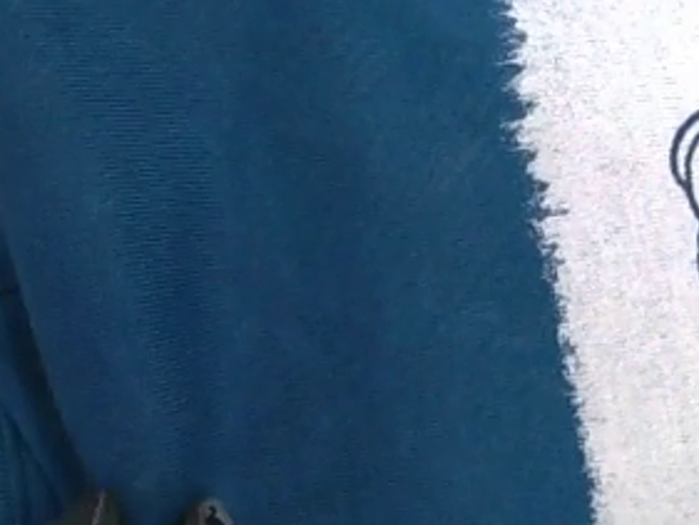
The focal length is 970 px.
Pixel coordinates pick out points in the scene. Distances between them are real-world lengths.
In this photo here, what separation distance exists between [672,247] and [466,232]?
33 millimetres

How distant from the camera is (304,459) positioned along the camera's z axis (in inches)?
5.68

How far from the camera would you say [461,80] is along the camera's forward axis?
15.7cm

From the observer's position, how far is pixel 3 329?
0.15 metres

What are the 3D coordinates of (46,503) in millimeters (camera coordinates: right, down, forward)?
(-49, 39, 148)

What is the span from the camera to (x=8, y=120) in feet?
0.47

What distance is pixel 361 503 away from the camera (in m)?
0.14

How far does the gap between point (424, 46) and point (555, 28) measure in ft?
0.07

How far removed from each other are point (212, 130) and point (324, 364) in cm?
3.9

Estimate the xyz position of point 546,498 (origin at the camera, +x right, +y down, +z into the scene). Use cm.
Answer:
(2.9, 3.6, 15.0)

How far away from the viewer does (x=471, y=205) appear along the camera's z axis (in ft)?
0.50

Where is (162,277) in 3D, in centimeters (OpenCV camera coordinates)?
(-2.8, 0.2, 14.3)

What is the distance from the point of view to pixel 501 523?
0.15m

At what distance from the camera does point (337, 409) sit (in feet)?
0.48

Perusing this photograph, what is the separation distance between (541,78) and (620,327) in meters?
0.04

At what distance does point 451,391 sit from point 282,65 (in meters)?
0.06

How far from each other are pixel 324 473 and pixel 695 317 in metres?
0.06

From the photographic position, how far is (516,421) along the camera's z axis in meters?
0.15
